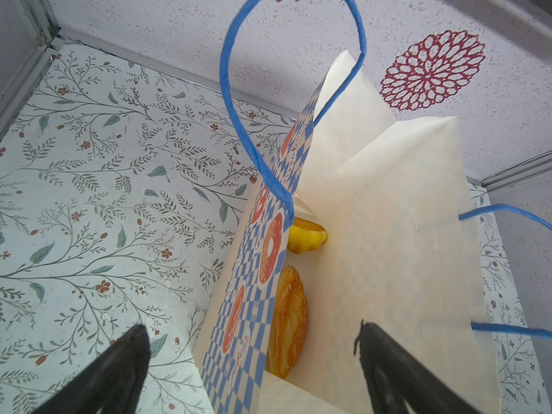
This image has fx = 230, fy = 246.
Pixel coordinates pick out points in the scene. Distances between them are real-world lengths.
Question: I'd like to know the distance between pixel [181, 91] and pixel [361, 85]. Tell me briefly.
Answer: About 37.7 cm, straight-line.

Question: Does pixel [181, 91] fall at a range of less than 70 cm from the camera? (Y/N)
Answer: Y

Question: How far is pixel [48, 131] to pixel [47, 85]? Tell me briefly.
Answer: 8.9 cm

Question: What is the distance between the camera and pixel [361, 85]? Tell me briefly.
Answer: I'd estimate 22.1 cm.

